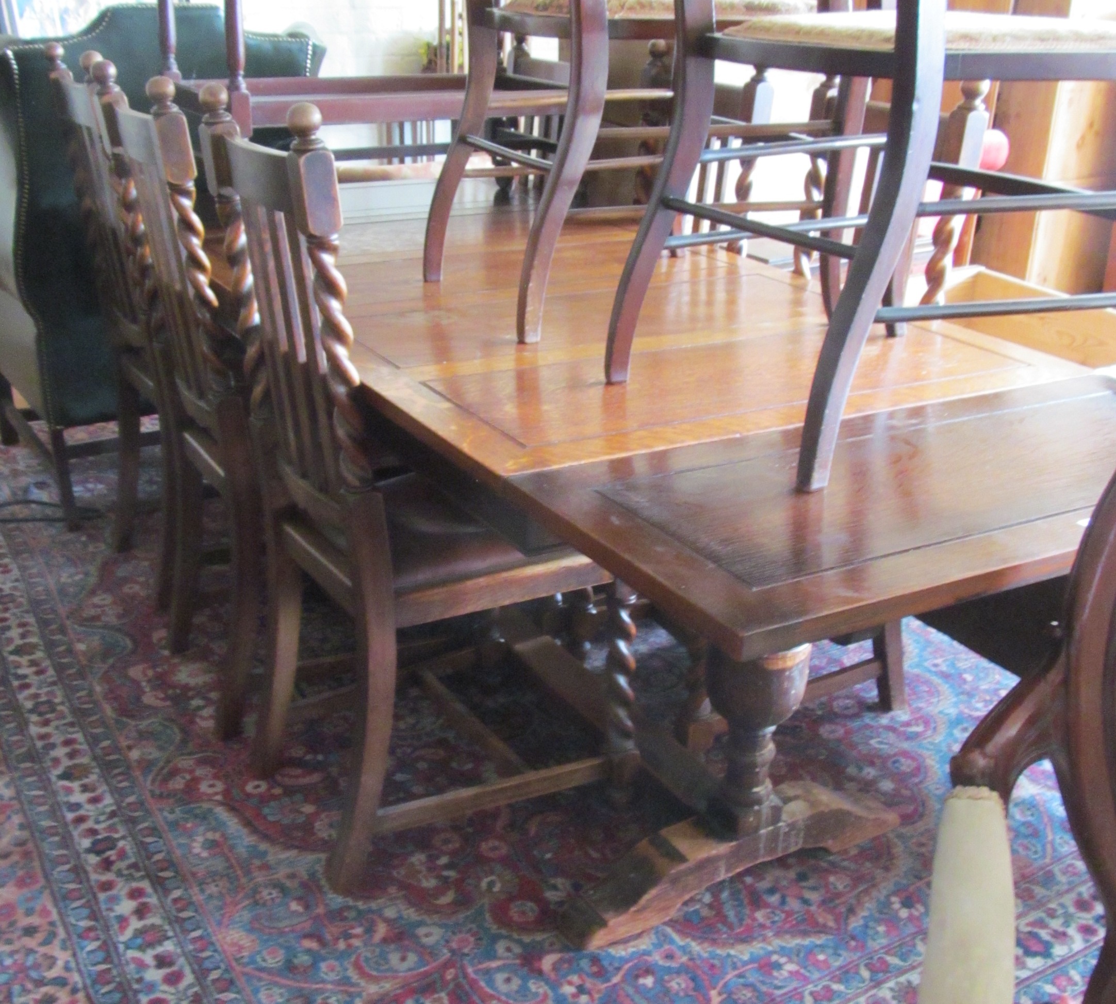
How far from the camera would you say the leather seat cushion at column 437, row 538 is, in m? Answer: Around 2.72 m.
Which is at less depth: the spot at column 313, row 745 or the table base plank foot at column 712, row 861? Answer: I'd say the table base plank foot at column 712, row 861.
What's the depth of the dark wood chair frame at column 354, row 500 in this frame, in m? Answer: Around 2.56 m.
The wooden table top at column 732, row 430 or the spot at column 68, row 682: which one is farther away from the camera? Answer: The spot at column 68, row 682, it's more distant.
